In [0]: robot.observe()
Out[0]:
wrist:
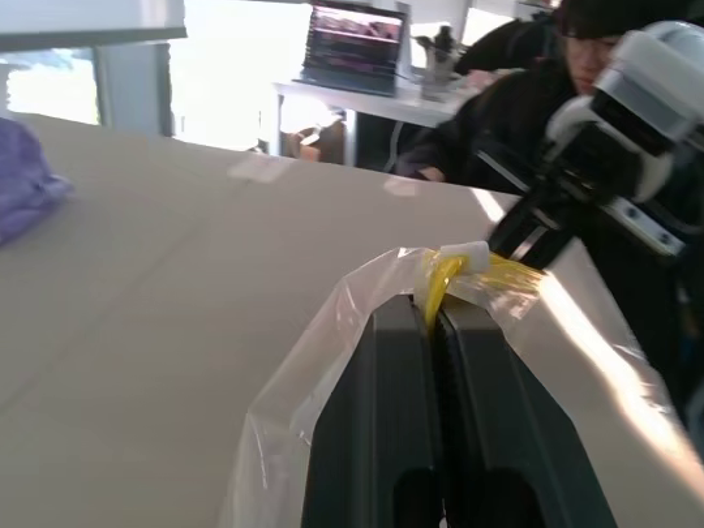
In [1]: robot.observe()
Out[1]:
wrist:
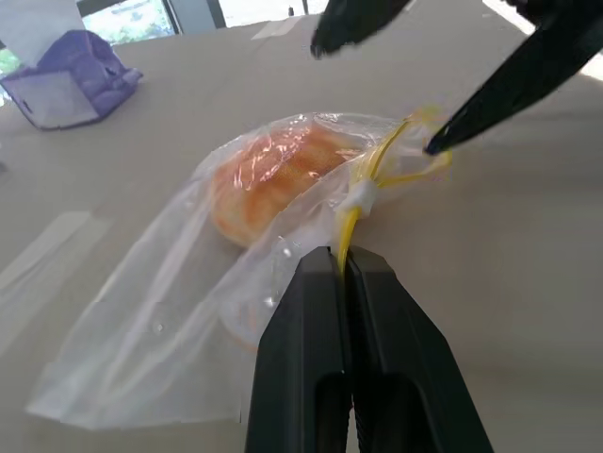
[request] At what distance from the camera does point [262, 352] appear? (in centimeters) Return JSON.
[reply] {"estimate_cm": 6.6}
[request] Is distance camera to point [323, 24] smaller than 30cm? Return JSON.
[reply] {"estimate": true}
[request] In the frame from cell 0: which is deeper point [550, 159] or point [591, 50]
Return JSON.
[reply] {"estimate": "point [591, 50]"}
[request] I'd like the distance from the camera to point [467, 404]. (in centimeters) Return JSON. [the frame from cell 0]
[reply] {"estimate_cm": 6.4}
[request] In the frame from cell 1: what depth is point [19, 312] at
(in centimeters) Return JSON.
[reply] {"estimate_cm": 20.0}
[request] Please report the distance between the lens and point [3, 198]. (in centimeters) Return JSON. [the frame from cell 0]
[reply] {"estimate_cm": 40.5}
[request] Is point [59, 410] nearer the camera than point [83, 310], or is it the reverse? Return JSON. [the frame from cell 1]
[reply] {"estimate": "point [59, 410]"}
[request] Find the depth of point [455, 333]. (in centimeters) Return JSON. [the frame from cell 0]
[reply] {"estimate_cm": 7.7}
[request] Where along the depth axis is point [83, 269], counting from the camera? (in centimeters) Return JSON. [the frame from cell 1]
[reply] {"estimate_cm": 21.7}
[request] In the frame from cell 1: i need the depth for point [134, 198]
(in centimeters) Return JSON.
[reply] {"estimate_cm": 26.7}
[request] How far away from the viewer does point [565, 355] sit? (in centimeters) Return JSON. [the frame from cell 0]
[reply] {"estimate_cm": 36.8}
